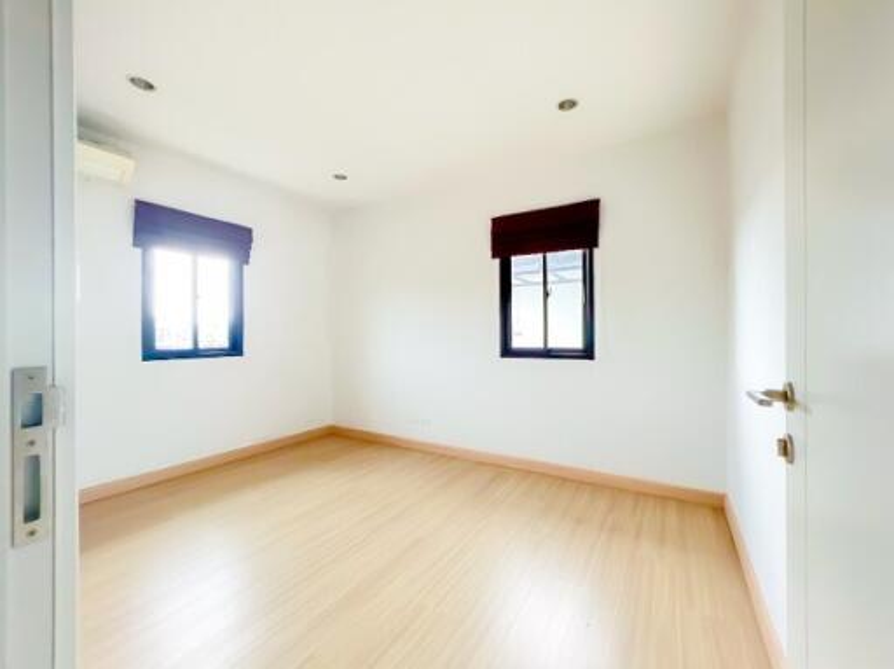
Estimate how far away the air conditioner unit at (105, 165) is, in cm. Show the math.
Opposite edges: (75, 156), (134, 170)
Actual size ≈ 40.6 cm
Apparent size = √((134 - 75)² + (170 - 156)²) = 61 px
Focal length ≈ 380 px
Distance = focal length · actual size / apparent size = 380 · 40.6 / 61 = 252.9 cm
